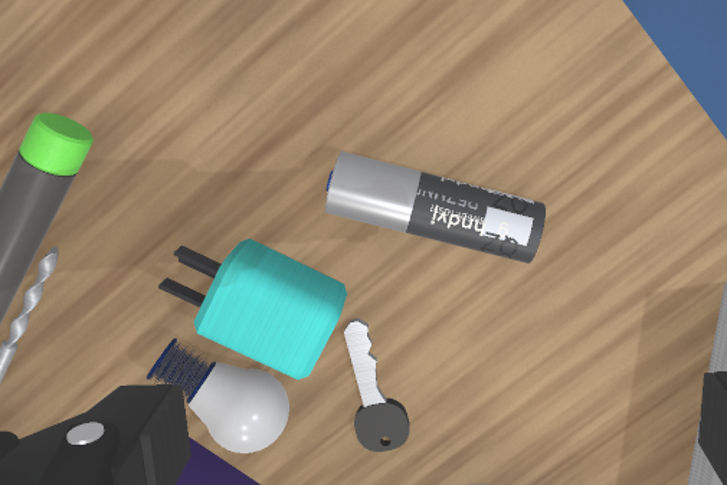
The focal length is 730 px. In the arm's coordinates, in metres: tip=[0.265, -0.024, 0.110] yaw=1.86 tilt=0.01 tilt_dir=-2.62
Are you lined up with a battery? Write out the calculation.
Battery: at (435, 207)
Spot straight below the gripper: (441, 217)
Gap right in the image ~ -0.002 m
Gap up in the image ~ 0.003 m
Image right, in the arm's axes = (cos(yaw), sin(yaw)) = (cos(1.86), sin(1.86)) = (-0.285, 0.958)
Image up, in the arm's axes = (-sin(yaw), cos(yaw)) = (-0.958, -0.285)
Move = gap right * image right + gap up * image up = -0.002 * (-0.285, 0.958) + 0.003 * (-0.958, -0.285) = (-0.002, -0.003) m
Target = tip + move = (0.265, -0.024) + (-0.002, -0.003) = (0.263, -0.027) m
Distance to move = sqrt((-0.002)**2 + (-0.003)**2) = 0.004 m
Lined up (within 0.02 m)? 0.004 < 0.02, so yes
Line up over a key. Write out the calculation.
Key: at (375, 405)
Spot straight below the gripper: (441, 217)
Gap right in the image ~ -0.027 m
Gap up in the image ~ -0.076 m
Image right, in the arm's axes = (cos(yaw), sin(yaw)) = (cos(1.86), sin(1.86)) = (-0.285, 0.958)
Image up, in the arm's axes = (-sin(yaw), cos(yaw)) = (-0.958, -0.285)
Move = gap right * image right + gap up * image up = -0.027 * (-0.285, 0.958) + (-0.076) * (-0.958, -0.285) = (0.081, -0.004) m
Target = tip + move = (0.265, -0.024) + (0.081, -0.004) = (0.346, -0.028) m
Distance to move = sqrt(0.081**2 + (-0.004)**2) = 0.081 m
Lined up already (within 0.02 m)? 0.081 >= 0.02, so no
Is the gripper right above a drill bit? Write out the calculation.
Drill bit: at (17, 328)
Spot straight below the gripper: (441, 217)
Gap right in the image ~ -0.152 m
Gap up in the image ~ -0.042 m
Image right, in the arm's axes = (cos(yaw), sin(yaw)) = (cos(1.86), sin(1.86)) = (-0.285, 0.958)
Image up, in the arm's axes = (-sin(yaw), cos(yaw)) = (-0.958, -0.285)
Move = gap right * image right + gap up * image up = -0.152 * (-0.285, 0.958) + (-0.042) * (-0.958, -0.285) = (0.084, -0.134) m
Target = tip + move = (0.265, -0.024) + (0.084, -0.134) = (0.349, -0.158) m
Distance to move = sqrt(0.084**2 + (-0.134)**2) = 0.158 m
Lined up (within 0.02 m)? 0.158 >= 0.02, so no
